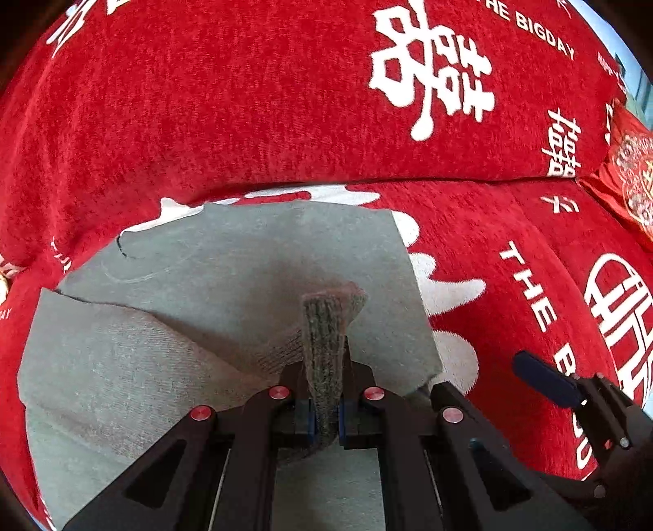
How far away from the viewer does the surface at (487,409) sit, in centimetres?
12.5

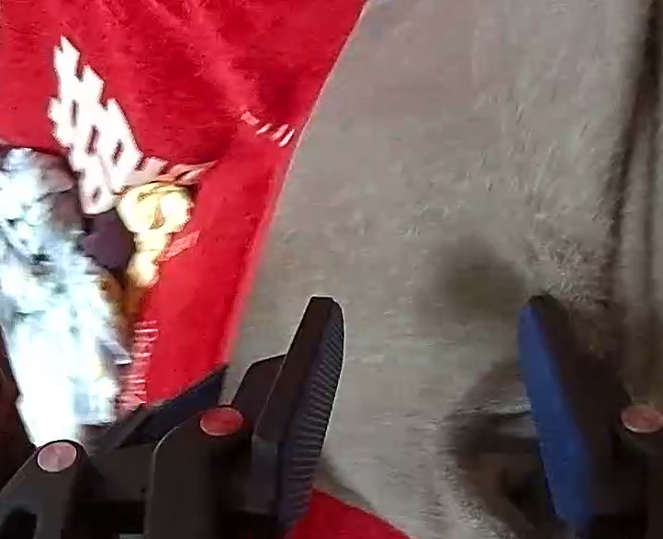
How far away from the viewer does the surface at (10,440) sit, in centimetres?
18.5

